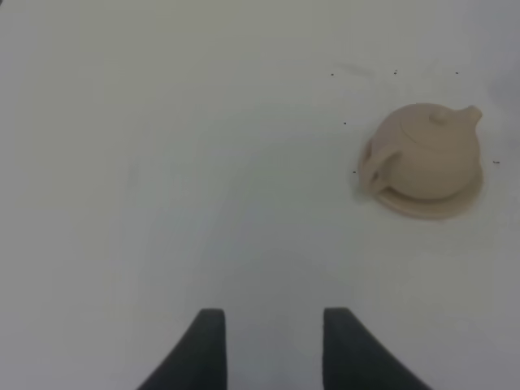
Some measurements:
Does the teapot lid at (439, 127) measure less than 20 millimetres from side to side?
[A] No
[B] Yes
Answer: A
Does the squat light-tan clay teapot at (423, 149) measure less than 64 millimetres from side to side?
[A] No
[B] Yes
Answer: A
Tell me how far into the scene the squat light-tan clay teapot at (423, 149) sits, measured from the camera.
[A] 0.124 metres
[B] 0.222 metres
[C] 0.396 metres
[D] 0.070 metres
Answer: C
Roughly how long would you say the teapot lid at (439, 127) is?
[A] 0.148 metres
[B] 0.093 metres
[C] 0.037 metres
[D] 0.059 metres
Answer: D
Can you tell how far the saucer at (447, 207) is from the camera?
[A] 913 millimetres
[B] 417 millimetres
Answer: B
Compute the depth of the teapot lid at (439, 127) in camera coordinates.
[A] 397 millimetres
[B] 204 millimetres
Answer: A
